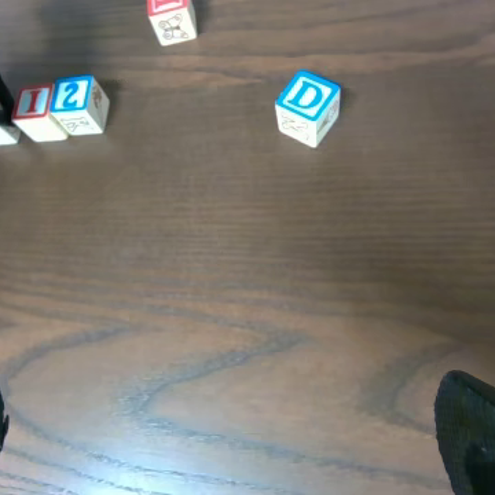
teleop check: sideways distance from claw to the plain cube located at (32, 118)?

left: 13.0 cm

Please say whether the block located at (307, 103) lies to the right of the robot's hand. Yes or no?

yes

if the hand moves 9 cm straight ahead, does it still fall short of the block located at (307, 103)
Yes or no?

yes

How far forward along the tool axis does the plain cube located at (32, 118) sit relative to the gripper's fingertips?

25.0 cm

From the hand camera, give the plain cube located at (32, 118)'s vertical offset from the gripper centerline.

up: 2.2 cm

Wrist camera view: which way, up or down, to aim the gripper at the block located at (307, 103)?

up

